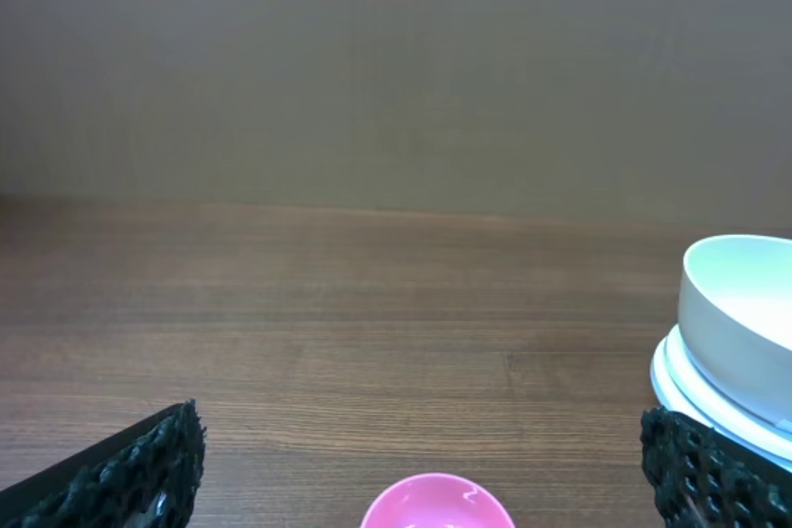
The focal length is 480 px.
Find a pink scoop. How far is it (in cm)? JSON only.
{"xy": [434, 499], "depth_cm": 24.1}
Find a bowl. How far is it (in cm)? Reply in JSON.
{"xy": [789, 310], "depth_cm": 35.9}
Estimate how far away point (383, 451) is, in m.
0.296
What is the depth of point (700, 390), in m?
0.306
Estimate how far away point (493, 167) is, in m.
0.594
